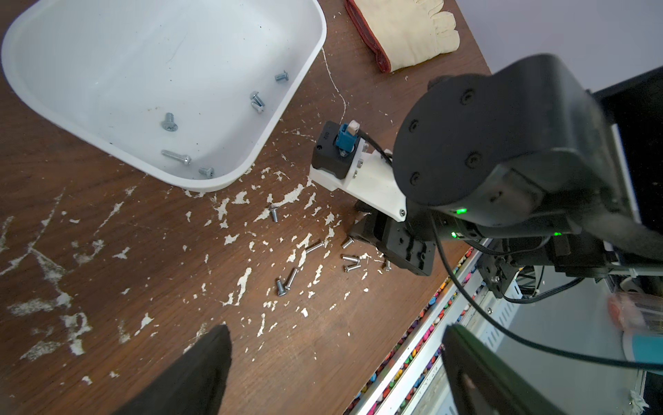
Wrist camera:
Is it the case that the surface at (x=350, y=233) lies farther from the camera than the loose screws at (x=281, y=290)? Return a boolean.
True

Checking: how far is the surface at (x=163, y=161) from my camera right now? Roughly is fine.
About 22 centimetres

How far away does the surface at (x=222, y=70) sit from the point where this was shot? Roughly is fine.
About 26 centimetres

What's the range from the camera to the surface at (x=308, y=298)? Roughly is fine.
About 26 centimetres

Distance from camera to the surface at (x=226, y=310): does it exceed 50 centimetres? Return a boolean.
False

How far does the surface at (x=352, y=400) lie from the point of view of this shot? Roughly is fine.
About 26 centimetres

